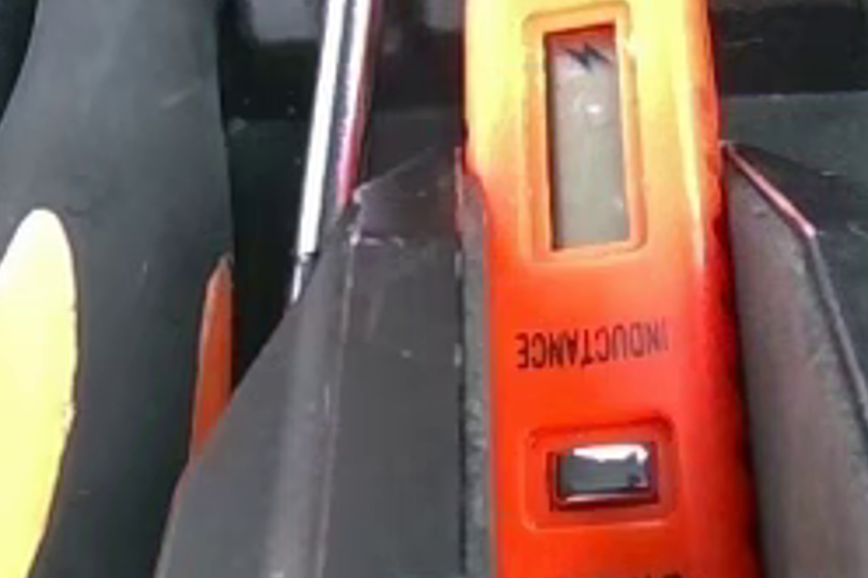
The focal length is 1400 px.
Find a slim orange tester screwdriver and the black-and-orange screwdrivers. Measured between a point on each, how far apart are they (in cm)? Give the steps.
Slim orange tester screwdriver: pixel (596, 257), depth ≈ 8.8 cm
Black-and-orange screwdrivers: pixel (85, 401), depth ≈ 10.2 cm
Offset in the image plane ≈ 3.8 cm
Depth offset = 10.2 - 8.8 = 1.4 cm
Distance = √(offset in the image plane² + depth offset²) = √(3.8² + 1.4²) = 4.0 cm
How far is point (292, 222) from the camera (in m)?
0.12
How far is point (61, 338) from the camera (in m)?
0.10
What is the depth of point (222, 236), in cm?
11.1
